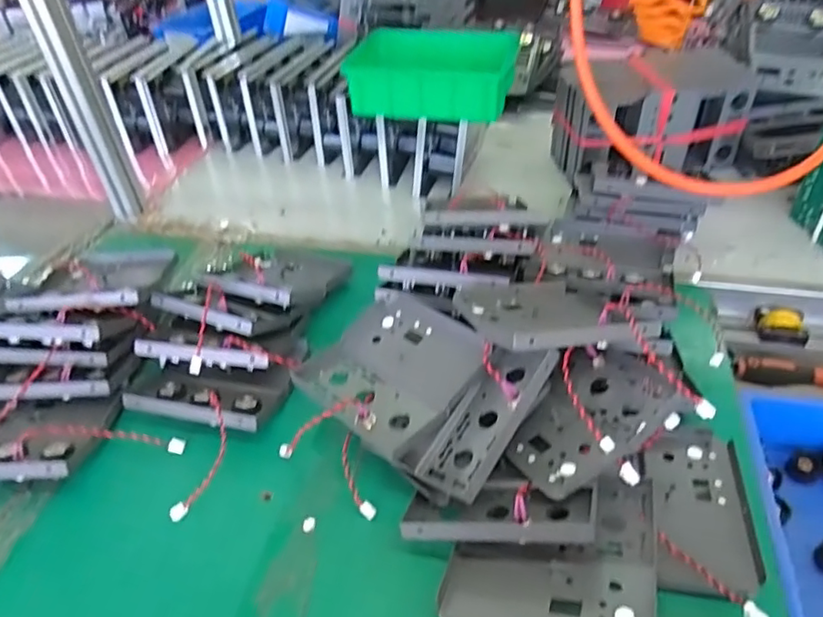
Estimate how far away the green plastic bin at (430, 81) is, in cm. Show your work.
Edges: (341, 72), (514, 76)
Physical span: about 26.3 cm
Apparent span = sqrt((514 - 341)^2 + (76 - 72)^2) = 173 px
Focal length: about 580 px
Depth = focal length * physical span / apparent span = 580 * 26.3 / 173 = 88.2 cm
